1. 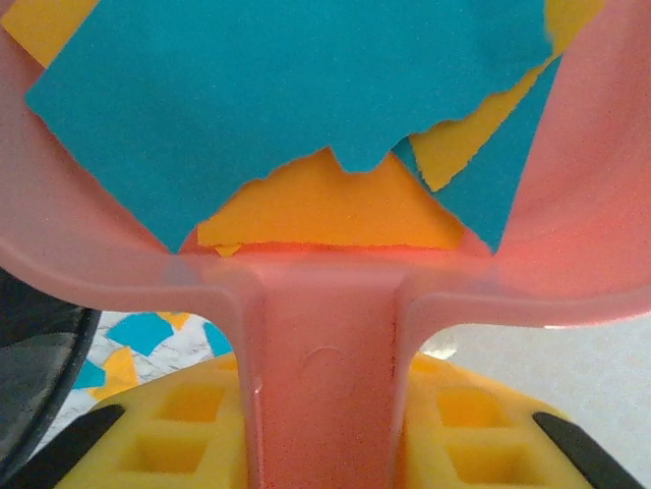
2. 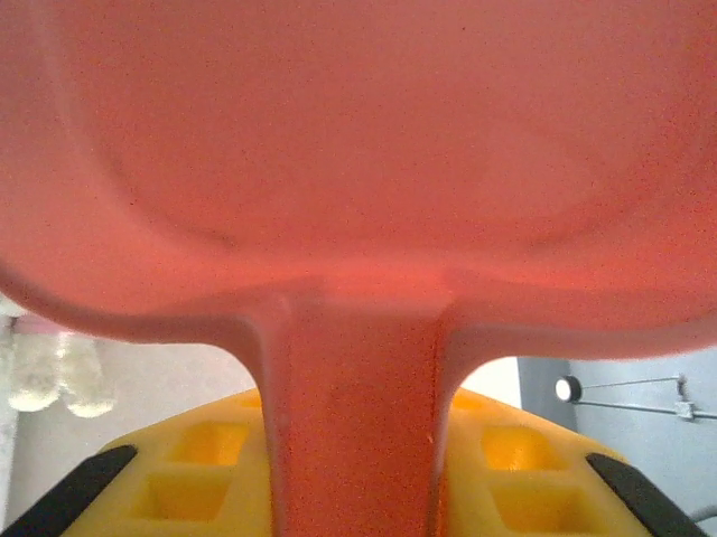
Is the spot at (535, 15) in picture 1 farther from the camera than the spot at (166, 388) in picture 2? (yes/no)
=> No.
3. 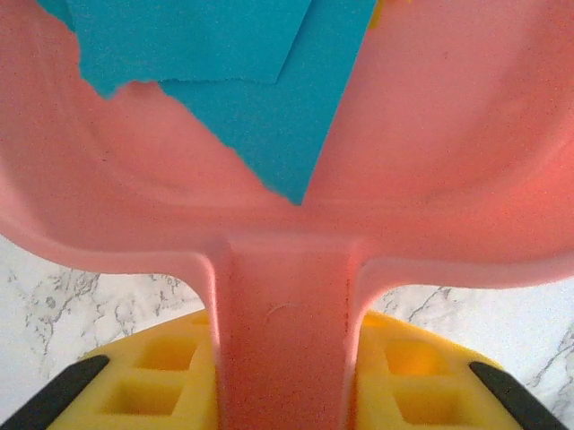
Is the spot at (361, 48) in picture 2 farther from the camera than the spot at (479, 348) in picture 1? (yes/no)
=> No.
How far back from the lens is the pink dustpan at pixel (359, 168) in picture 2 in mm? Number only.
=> 80
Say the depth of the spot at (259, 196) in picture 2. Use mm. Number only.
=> 83
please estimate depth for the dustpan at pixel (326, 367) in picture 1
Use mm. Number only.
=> 66
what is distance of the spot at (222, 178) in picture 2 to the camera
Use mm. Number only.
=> 82
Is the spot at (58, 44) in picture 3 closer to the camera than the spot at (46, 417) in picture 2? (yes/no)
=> Yes.
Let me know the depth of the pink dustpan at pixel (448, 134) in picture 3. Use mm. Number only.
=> 82
